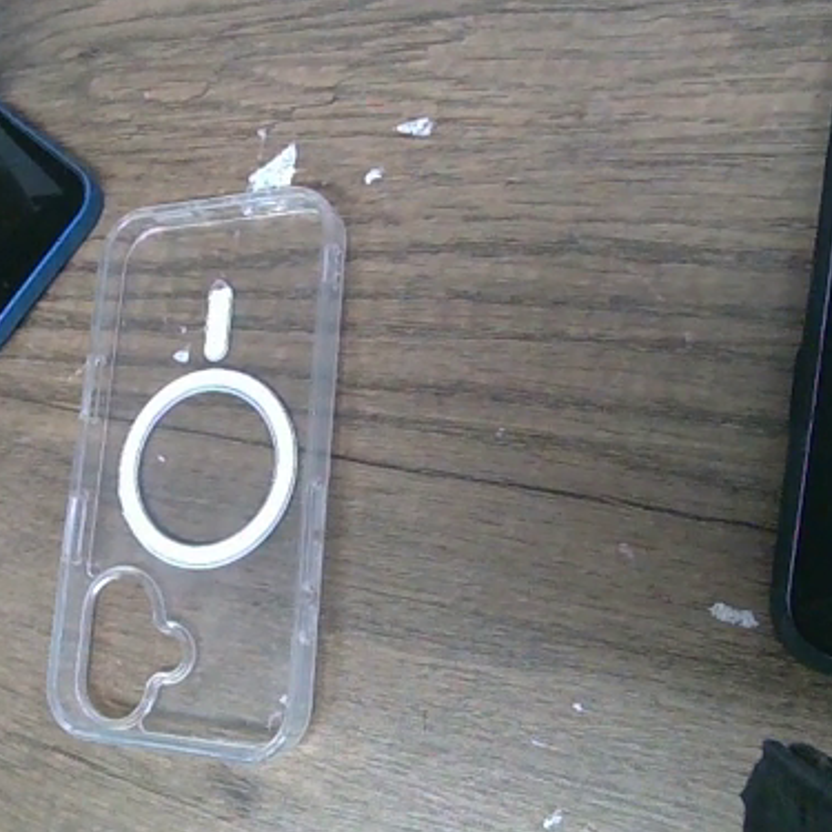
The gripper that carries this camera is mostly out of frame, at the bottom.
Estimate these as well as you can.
Input: Could you tell me how far to the left or right the phone case at (x=209, y=376) is from the fingers? Report lengths in meters.
Output: 0.04 meters left
Input: Would a 0.2 meters advance of the TCP along its approach vector fall short of the phone case at (x=209, y=376)? Reply YES or NO.
Output: NO
